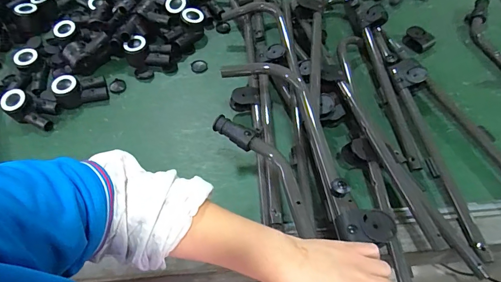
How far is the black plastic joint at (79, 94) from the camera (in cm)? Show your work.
Edges: (52, 94), (106, 82)
Real span ≈ 11.3 cm
Span in the image = √((106 - 52)² + (94 - 82)²) = 55 px
Focal length ≈ 340 px
Distance from the camera = focal length · real span / span in the image = 340 · 11.3 / 55 = 69.9 cm
